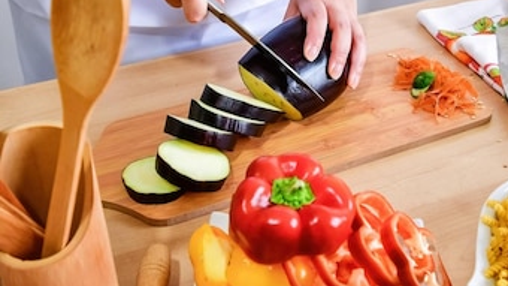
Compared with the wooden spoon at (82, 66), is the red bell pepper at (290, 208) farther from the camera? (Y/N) Y
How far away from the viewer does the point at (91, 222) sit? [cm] It's roughly 79.7 cm from the lens.
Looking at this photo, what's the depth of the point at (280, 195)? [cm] Its depth is about 89.2 cm.
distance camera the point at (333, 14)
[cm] Approximately 115.7 cm.
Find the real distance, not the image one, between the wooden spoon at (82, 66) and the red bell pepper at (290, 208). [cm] 22.4 cm
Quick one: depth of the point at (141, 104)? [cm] The depth is 117.3 cm.
